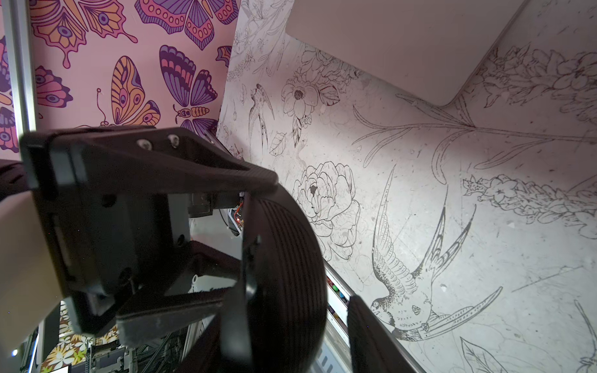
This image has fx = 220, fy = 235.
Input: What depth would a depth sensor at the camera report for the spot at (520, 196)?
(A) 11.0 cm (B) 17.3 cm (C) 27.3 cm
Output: (B) 17.3 cm
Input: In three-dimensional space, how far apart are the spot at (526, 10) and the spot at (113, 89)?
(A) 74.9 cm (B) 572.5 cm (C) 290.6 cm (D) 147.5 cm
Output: (A) 74.9 cm
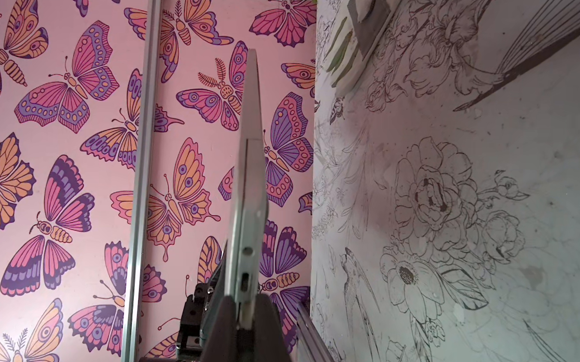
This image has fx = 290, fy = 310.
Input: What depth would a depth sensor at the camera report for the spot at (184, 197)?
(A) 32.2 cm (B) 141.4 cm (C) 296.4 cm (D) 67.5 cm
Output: (D) 67.5 cm
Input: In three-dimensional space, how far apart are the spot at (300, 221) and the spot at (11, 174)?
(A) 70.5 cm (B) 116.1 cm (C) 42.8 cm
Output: (A) 70.5 cm
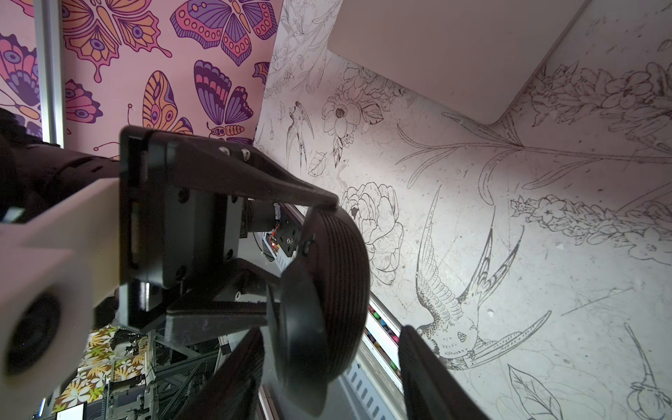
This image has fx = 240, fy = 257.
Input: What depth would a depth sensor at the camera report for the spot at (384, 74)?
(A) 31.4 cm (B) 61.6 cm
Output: (A) 31.4 cm
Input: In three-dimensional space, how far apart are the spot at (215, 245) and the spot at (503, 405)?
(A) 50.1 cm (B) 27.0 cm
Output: (B) 27.0 cm
